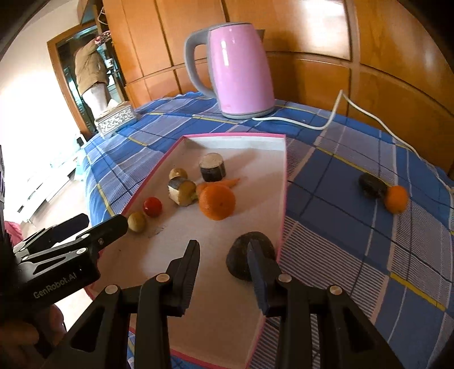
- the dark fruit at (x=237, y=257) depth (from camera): 14.3 cm.
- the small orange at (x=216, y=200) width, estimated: 3.8 cm.
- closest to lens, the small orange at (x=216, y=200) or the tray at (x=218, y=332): The tray.
